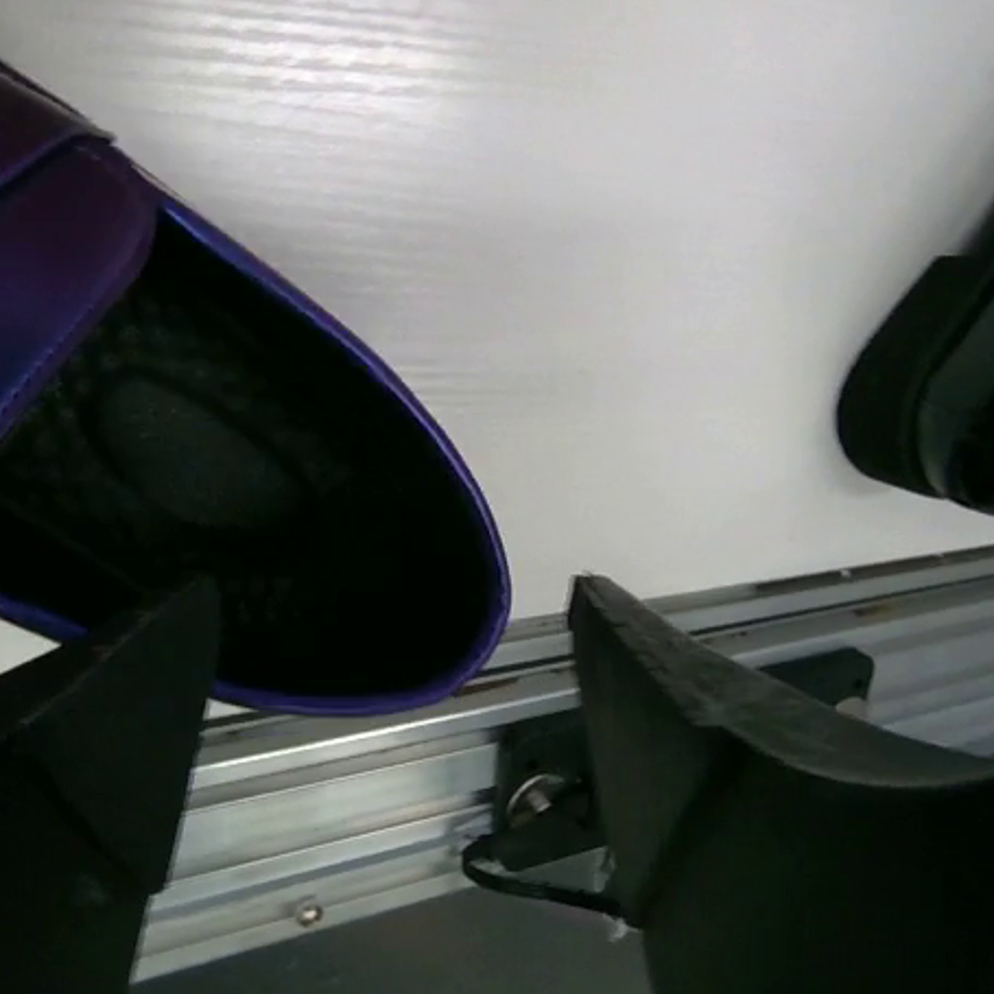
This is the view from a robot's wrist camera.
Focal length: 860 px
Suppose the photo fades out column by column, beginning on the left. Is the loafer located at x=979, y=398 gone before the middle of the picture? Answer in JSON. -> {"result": "no"}
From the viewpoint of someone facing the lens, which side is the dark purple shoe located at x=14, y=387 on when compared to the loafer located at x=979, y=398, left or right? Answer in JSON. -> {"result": "right"}
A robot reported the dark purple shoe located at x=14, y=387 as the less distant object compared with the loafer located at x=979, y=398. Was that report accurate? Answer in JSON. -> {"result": "yes"}
